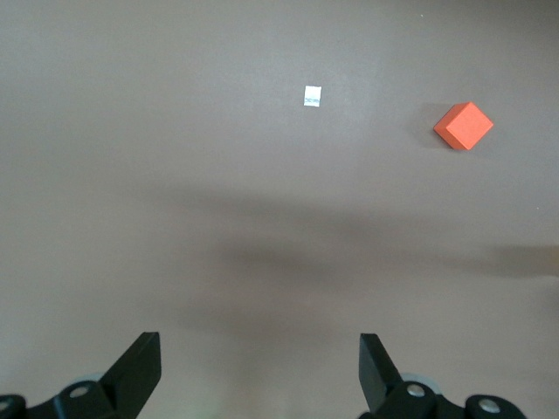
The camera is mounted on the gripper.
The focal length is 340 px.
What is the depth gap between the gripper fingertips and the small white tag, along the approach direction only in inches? 14.9
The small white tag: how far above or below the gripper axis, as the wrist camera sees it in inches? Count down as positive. -8.6
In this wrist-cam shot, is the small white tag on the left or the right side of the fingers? right
